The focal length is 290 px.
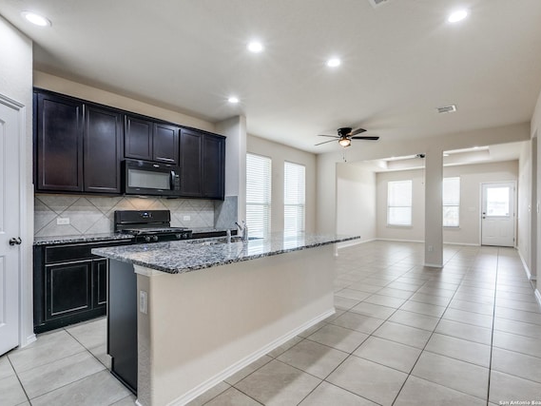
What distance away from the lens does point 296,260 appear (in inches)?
110

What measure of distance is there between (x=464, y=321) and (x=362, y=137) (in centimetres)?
332

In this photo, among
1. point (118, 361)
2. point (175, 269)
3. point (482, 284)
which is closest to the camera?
point (175, 269)

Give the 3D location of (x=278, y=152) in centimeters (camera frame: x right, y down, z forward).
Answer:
(18, -118, 670)

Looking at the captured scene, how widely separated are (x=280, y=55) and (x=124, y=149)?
230 cm

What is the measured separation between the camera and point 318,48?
2785 mm

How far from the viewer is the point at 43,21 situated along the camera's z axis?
2468 millimetres

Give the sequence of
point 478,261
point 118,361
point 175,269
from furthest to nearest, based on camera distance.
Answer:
point 478,261
point 118,361
point 175,269

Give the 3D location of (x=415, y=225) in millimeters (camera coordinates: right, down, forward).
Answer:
(5064, 799, 9897)

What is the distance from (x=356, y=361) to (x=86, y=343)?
2.39 meters

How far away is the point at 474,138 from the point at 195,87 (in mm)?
5237

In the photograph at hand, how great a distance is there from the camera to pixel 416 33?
251 cm

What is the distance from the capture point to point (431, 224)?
5868 millimetres

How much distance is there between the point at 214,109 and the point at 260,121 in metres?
0.91

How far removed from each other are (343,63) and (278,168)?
3747 millimetres

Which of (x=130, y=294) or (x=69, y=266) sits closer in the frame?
(x=130, y=294)

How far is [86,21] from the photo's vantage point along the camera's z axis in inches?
96.7

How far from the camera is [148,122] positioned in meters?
4.02

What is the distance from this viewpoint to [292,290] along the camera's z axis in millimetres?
2752

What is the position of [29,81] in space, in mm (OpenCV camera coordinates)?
(-2253, -1141, 2733)

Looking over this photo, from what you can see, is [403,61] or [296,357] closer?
[296,357]

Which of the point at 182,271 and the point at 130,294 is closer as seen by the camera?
the point at 182,271

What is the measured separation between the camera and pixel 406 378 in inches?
80.0
